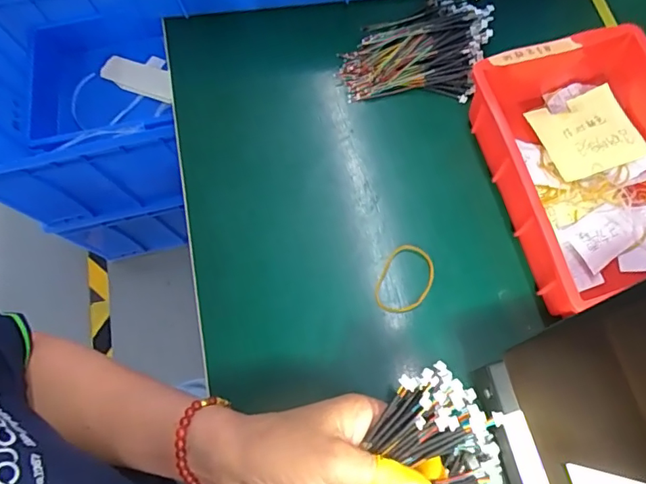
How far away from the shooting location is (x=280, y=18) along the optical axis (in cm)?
46.5

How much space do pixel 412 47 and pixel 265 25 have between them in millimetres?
143

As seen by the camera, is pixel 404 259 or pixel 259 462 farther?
pixel 404 259

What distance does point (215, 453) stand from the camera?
27.5 centimetres

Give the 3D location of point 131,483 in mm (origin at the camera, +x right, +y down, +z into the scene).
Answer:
(-123, 156, 320)

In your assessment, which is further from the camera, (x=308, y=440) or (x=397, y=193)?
(x=397, y=193)

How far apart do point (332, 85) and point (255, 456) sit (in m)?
0.308

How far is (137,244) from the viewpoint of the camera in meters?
1.171

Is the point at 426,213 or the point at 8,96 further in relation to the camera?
the point at 8,96

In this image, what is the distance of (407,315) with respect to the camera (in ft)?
1.157

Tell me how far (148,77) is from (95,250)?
416 mm

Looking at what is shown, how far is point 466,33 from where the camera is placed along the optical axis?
42.3 centimetres

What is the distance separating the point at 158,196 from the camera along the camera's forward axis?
95.8cm

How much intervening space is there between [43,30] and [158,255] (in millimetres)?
512

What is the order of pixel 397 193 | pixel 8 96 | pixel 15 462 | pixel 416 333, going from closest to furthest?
pixel 15 462 < pixel 416 333 < pixel 397 193 < pixel 8 96

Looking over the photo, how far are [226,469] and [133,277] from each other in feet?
3.299

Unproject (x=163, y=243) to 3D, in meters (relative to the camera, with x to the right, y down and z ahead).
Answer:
(-0.379, 0.003, 1.184)

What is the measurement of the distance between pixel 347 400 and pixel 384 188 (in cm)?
18.2

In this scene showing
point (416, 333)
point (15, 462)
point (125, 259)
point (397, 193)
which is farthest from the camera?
point (125, 259)

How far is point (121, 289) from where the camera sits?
119.6 centimetres

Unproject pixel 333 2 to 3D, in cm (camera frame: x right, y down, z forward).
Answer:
(1.1, -23.2, 46.5)

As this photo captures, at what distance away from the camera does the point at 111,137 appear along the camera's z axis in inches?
31.49

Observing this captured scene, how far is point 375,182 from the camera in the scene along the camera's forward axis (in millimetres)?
397
